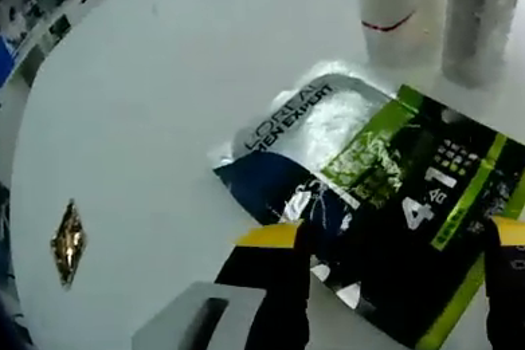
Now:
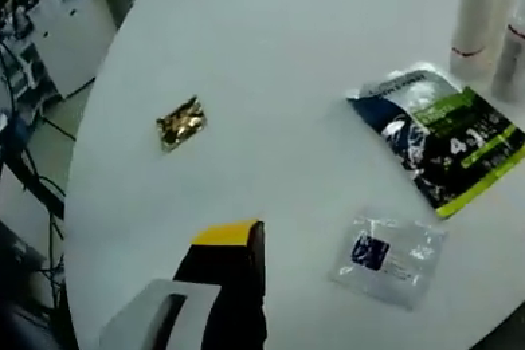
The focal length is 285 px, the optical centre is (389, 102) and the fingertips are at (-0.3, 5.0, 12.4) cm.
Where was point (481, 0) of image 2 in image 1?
out of view
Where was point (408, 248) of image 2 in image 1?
out of view
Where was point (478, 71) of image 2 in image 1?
[408, 48]
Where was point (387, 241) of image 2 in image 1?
out of view
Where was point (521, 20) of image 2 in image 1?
out of view
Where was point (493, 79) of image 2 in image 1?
[442, 59]
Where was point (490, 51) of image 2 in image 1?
[425, 14]
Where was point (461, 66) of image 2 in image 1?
[382, 47]
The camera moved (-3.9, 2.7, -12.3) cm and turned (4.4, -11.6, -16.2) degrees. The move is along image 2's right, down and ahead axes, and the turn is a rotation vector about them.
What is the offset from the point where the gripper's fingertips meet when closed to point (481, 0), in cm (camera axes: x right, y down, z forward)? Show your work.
Match in image 1: out of view, so can't triangulate
Estimated depth ≈ 24.5 cm
Right of the camera ≈ 8.6 cm
Down from the camera ≈ -9.5 cm
From the fingertips = (right, down, depth) - fingertips = (8.6, -9.5, 24.5) - (-0.3, 5.0, 12.4) = (8.9, -14.5, 12.1) cm
Is that point where the fingertips would close? no
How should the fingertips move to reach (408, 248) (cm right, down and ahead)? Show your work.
Match in image 1: out of view, so can't triangulate
Estimated depth ≈ 18.0 cm
Right of the camera ≈ 1.4 cm
Down from the camera ≈ 10.3 cm
From the fingertips = (right, down, depth) - fingertips = (1.4, 10.3, 18.0) - (-0.3, 5.0, 12.4) = (1.7, 5.3, 5.6) cm
Is that point where the fingertips would close? no
